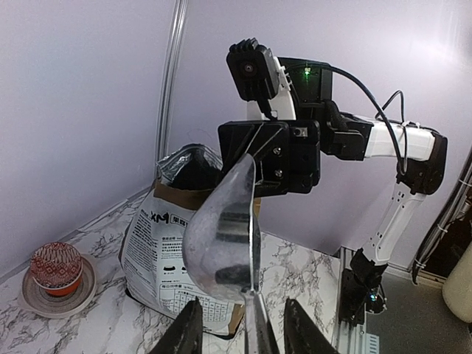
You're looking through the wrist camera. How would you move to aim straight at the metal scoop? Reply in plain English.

The offset is 0.9 cm left and 2.2 cm up.

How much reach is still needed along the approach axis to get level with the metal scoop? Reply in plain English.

Approx. 2.3 cm.

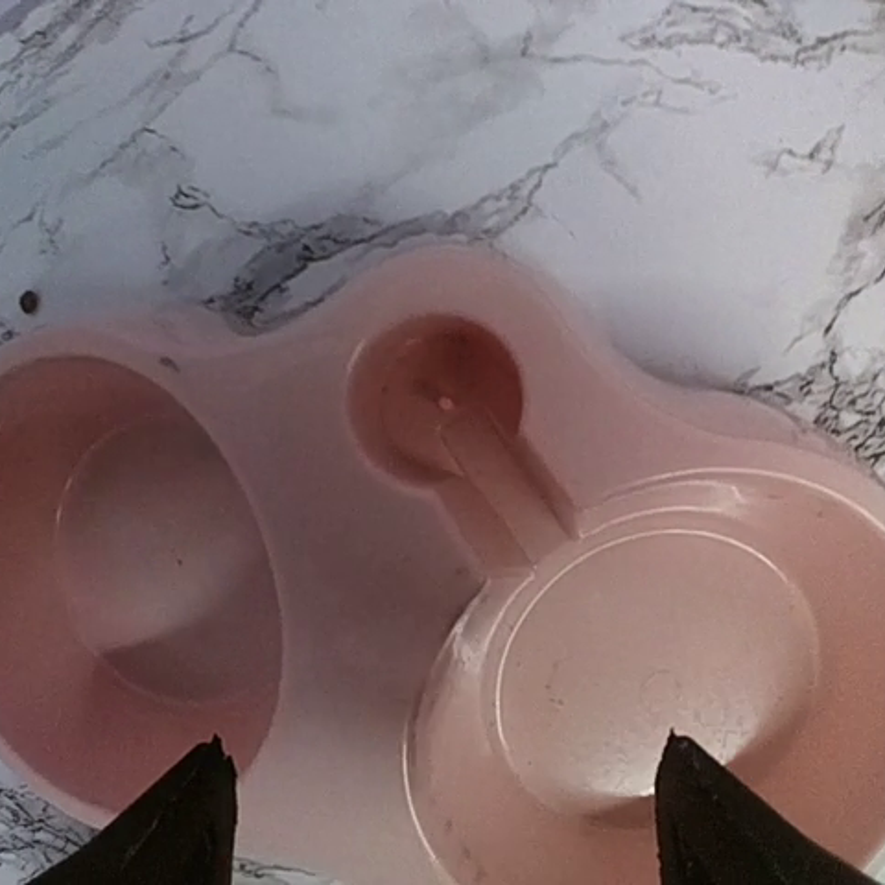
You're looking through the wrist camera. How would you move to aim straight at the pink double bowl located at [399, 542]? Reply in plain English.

The offset is 0.9 cm left and 2.1 cm up.

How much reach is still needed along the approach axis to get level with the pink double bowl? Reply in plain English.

Approx. 4.0 cm.

